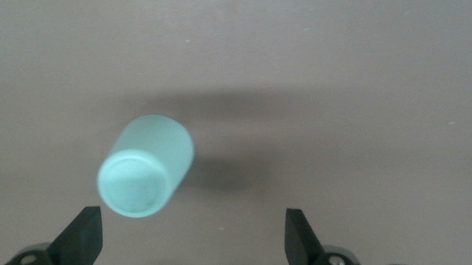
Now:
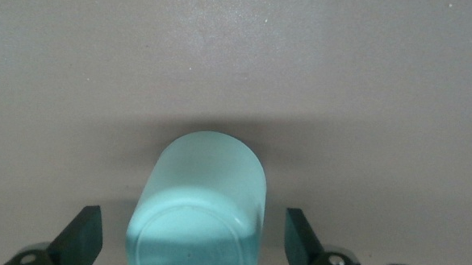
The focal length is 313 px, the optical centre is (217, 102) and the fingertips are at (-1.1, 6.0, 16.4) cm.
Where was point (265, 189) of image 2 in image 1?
[193, 149]
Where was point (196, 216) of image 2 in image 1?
[135, 165]
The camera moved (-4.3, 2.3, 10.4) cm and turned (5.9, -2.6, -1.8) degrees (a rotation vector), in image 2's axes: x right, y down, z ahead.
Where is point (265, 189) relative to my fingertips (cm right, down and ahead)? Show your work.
Match in image 1: (193, 149)
Lens distortion: small
Without the rotation = (193, 149) rotated by (-5.9, 2.6, 1.8) degrees = (205, 182)
Parallax in x = 205 - 265 = -60 px
Pixels from centre = 205 - 217 = -12 px
Depth = (focal length × move right - pixels from centre × move ahead) / parallax = (313 × (-4.3) - (-12) × 10.4) / (-60) = (-1345.9 - (-124.8)) / (-60) = -1221.1 / (-60) = 20.4 cm
Right of the camera = (x - centre x) × depth / focal length = (265 - 217) × 20.4 / 313 = 3.1 cm
Down from the camera = (y - centre y) × depth / focal length = (189 - 102) × 20.4 / 313 = 5.7 cm
Offset = (right, down, depth) - fingertips = (3.1, 5.7, 20.4) - (-1.1, 6.0, 16.4) = (4.2, -0.3, 4.0) cm
Between the fingers? no
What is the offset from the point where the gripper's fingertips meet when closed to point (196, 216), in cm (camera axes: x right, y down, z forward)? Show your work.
Match in image 1: (135, 165)
Lens distortion: small
Without the rotation = (135, 165) rotated by (-5.9, 2.6, 1.8) degrees = (146, 196)
Parallax in x = 146 - 196 = -50 px
Pixels from centre = 146 - 217 = -71 px
Depth = (focal length × move right - pixels from centre × move ahead) / parallax = (313 × (-4.3) - (-71) × 10.4) / (-50) = (-1345.9 - (-738.4)) / (-50) = -607.5 / (-50) = 12.2 cm
Right of the camera = (x - centre x) × depth / focal length = (196 - 217) × 12.2 / 313 = -0.8 cm
Down from the camera = (y - centre y) × depth / focal length = (216 - 102) × 12.2 / 313 = 4.4 cm
Offset = (right, down, depth) - fingertips = (-0.8, 4.4, 12.2) - (-1.1, 6.0, 16.4) = (0.3, -1.6, -4.2) cm
Between the fingers? no
